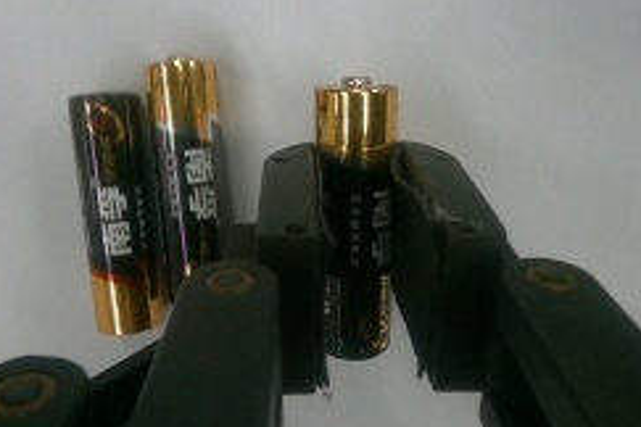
From this photo, how wide is the black-and-copper cylindrical battery at pixel column 109, row 122? Give it in cm.
To fit around the black-and-copper cylindrical battery at pixel column 109, row 122, the fingers should spread 1.3 centimeters.

What's the depth of the black-and-copper cylindrical battery at pixel column 109, row 122 in this frame? Give it in cm.
The estimated depth of the black-and-copper cylindrical battery at pixel column 109, row 122 from the camera is 11.1 centimeters.

Okay, and how long is the black-and-copper cylindrical battery at pixel column 109, row 122? Give it in cm.
The longest side of the black-and-copper cylindrical battery at pixel column 109, row 122 is approximately 4.8 centimeters.

